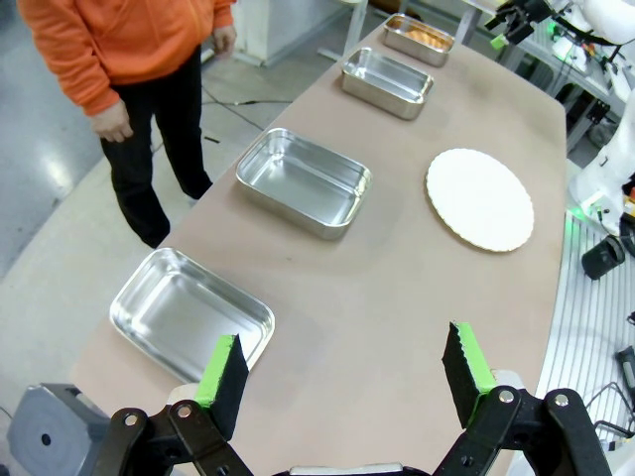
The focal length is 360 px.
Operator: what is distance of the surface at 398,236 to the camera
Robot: 21.7 in
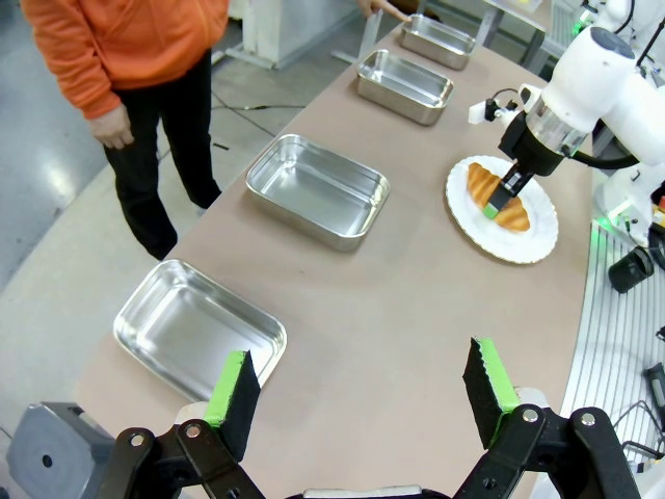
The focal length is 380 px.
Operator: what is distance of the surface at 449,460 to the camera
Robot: 16.2 in
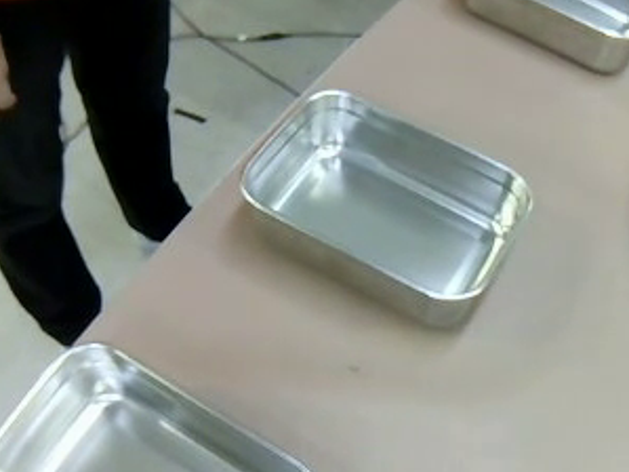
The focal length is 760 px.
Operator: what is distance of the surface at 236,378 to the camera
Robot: 19.6 in
